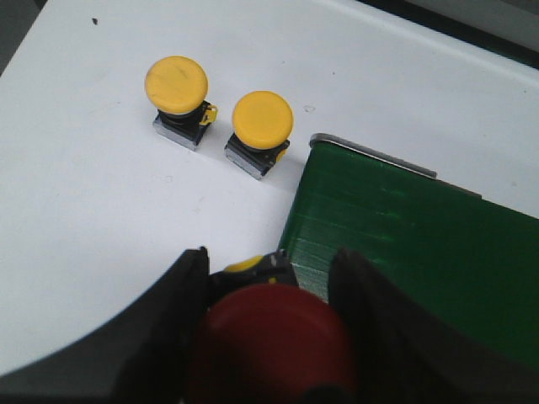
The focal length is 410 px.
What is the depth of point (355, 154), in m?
0.261
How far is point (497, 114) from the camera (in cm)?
36.2
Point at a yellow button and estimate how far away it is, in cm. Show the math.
Position in the image: (263, 117)
Edge pixels: (232, 120), (292, 120)
Size in the image = 292 - 232 = 60 px
True size ~ 3.7 cm
Depth = focal length * true size / size in the image = 410 * 3.7 / 60 = 25.3 cm
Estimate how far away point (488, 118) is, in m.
0.360
